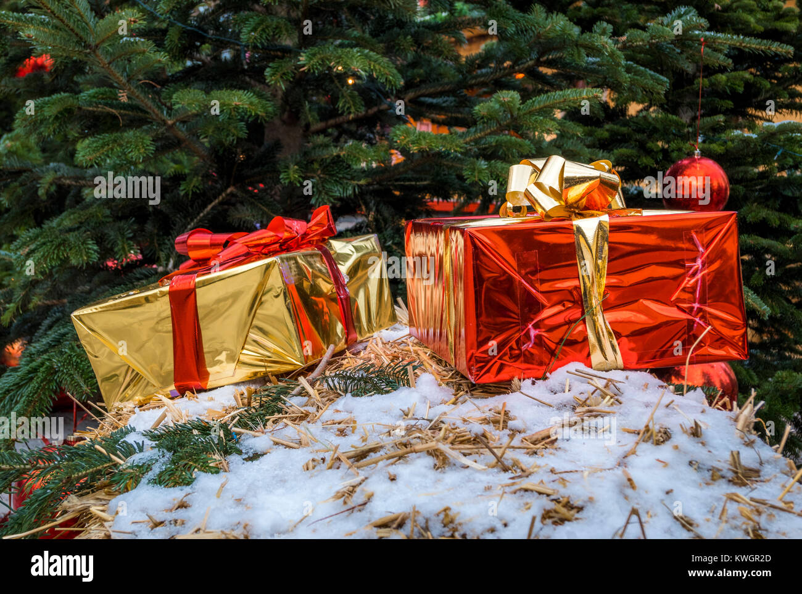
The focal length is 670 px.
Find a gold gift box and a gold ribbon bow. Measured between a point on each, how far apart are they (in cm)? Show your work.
Gold gift box: at (238, 319), depth ~ 69.9 cm
Gold ribbon bow: at (588, 229), depth ~ 63.8 cm
Offset across the image ~ 35.9 cm
Depth offset = 69.9 - 63.8 = 6.1 cm
Total distance = sqrt(offset across the image**2 + depth offset**2) = sqrt(35.9**2 + 6.1**2) = 36.4 cm
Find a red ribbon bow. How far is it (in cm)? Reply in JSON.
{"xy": [230, 257], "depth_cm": 72.8}
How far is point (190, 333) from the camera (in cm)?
69.3
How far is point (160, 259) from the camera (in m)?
0.964
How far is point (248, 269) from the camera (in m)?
0.692
